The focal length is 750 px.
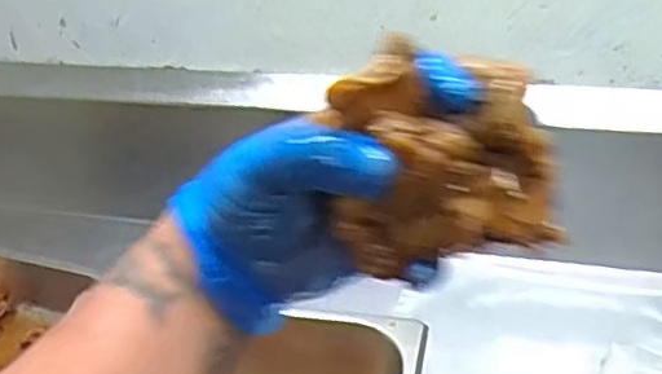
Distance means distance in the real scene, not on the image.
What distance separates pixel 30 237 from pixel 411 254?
0.779 meters

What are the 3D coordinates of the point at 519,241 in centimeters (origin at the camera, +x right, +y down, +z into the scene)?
(8.2, 2.4, 32.6)

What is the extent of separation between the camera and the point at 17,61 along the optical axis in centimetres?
95.8

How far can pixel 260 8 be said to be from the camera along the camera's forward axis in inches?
32.54

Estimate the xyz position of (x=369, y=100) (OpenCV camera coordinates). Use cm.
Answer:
(1.5, -3.3, 28.8)

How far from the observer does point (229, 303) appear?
12.96 inches

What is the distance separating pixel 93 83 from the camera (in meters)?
0.949

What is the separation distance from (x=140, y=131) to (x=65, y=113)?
10.0 centimetres

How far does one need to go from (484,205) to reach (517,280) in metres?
0.536

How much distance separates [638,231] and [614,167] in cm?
8.0

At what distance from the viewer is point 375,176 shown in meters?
0.281

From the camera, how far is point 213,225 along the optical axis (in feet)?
1.068

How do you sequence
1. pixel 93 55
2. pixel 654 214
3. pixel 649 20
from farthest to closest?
1. pixel 93 55
2. pixel 654 214
3. pixel 649 20

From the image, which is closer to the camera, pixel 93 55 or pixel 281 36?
pixel 281 36

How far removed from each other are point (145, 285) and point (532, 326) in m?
0.540

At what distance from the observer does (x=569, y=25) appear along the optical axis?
0.742 metres

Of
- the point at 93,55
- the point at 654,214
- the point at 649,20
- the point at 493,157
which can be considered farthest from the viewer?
the point at 93,55

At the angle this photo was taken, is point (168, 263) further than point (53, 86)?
No

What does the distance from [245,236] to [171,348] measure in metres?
0.055

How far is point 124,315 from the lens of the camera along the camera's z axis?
0.313m

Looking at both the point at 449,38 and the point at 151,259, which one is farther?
the point at 449,38

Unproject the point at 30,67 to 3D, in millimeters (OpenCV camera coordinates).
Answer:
(-382, -151, 961)

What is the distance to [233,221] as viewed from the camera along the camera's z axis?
32.3cm
